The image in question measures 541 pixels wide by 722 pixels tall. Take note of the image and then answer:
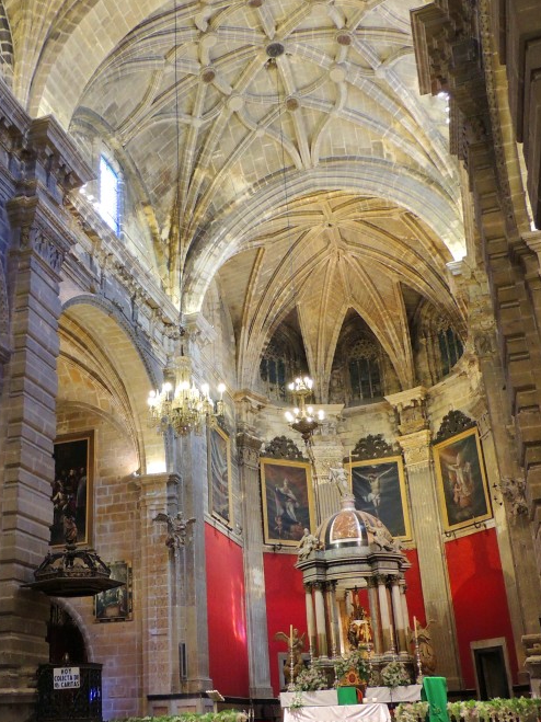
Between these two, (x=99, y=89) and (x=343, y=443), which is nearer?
(x=99, y=89)

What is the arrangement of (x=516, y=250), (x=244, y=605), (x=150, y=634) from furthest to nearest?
1. (x=244, y=605)
2. (x=150, y=634)
3. (x=516, y=250)

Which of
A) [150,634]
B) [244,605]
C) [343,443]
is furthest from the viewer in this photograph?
[343,443]

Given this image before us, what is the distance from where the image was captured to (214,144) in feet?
67.5

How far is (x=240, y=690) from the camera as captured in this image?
67.7 ft

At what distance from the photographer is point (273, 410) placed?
26547 mm

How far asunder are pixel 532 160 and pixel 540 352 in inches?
160

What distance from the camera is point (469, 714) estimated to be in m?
13.2

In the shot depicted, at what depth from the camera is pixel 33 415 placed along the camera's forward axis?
11827 millimetres

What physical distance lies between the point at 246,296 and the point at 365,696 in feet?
43.0

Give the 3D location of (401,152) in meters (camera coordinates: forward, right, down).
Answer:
(20.75, 3.18, -5.07)

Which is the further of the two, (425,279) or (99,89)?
(425,279)

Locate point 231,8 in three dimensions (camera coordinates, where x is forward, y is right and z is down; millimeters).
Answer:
(17888, -854, -7427)

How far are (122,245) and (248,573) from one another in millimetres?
10542

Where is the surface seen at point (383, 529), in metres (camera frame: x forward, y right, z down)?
(20.71, 2.89, 4.32)

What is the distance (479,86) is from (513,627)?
13.8m

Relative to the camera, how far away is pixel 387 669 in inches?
671

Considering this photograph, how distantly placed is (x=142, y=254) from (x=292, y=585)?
36.1 ft

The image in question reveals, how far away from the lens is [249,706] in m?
20.7

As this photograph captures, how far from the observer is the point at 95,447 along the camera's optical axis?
20.1 meters

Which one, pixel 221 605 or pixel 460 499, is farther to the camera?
pixel 460 499

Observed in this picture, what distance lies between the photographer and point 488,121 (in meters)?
10.9

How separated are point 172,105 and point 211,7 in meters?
2.53
